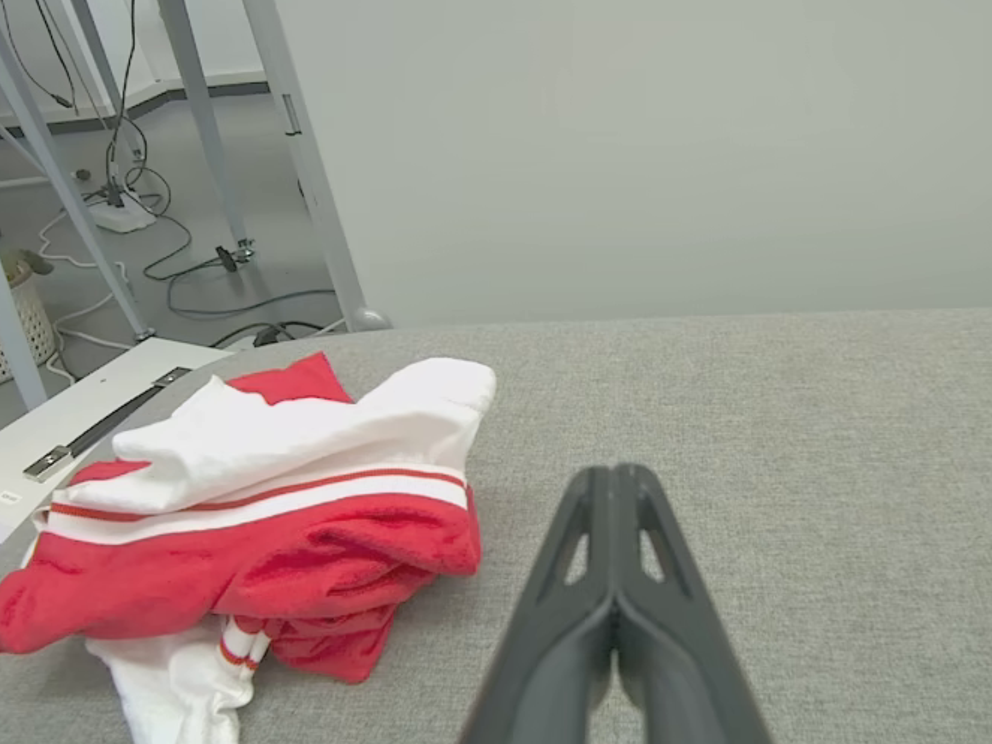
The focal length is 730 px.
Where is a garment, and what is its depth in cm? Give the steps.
Location: (276, 514)
Opposite edges: (115, 679), (439, 360)
Span in the image = sqrt((439 - 115)^2 + (679 - 360)^2) = 455 px
Real span ≈ 16.1 cm
Distance from the camera = focal length * real span / span in the image = 730 * 16.1 / 455 = 25.8 cm
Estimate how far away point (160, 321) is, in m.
1.36
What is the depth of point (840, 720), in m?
0.23
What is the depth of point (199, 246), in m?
1.64
